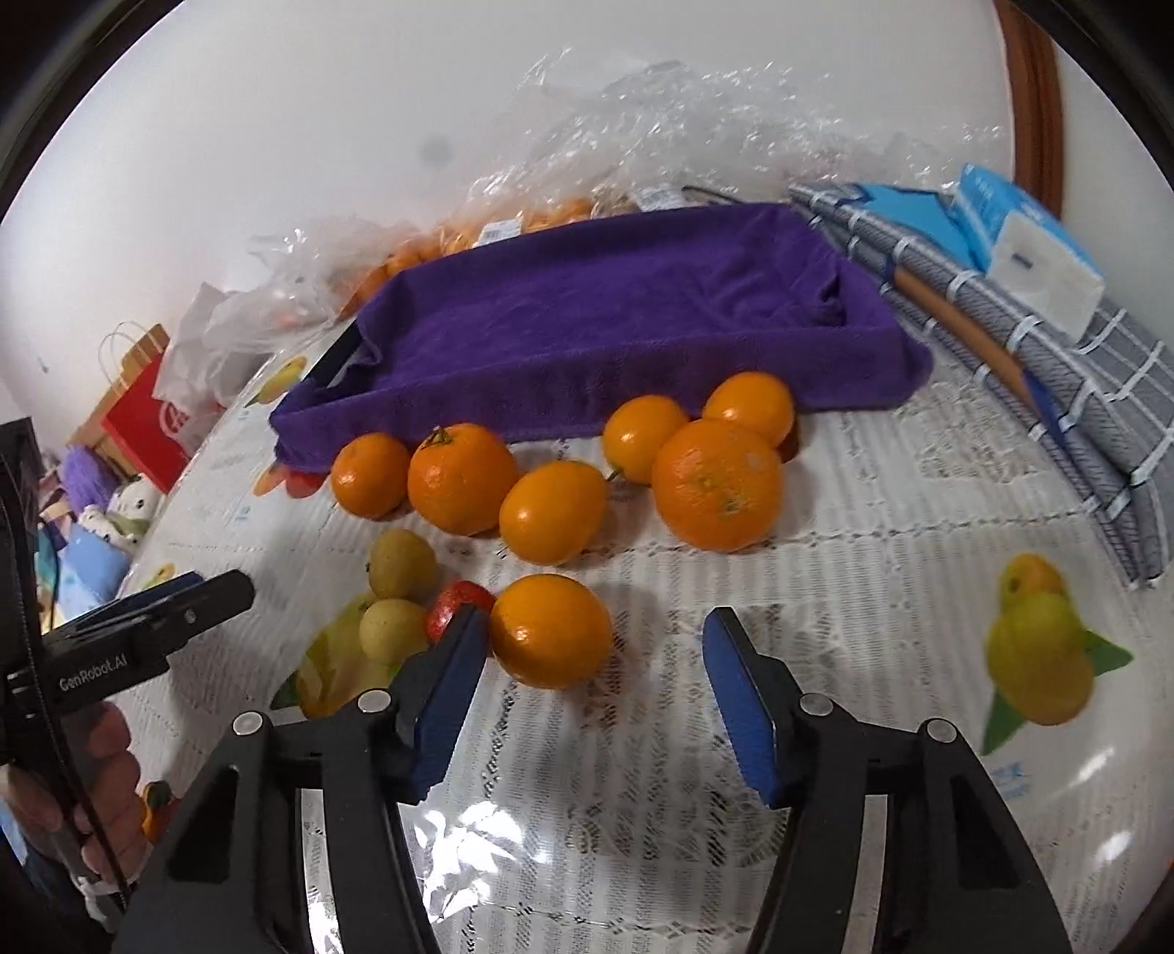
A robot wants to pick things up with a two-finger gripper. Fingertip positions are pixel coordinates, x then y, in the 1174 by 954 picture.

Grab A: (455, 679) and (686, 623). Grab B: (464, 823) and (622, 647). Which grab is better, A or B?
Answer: A

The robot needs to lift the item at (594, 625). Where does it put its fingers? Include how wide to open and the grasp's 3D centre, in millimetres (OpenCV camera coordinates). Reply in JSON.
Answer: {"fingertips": [[484, 699], [634, 591]], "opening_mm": 55, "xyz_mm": [-10, 43, 126]}

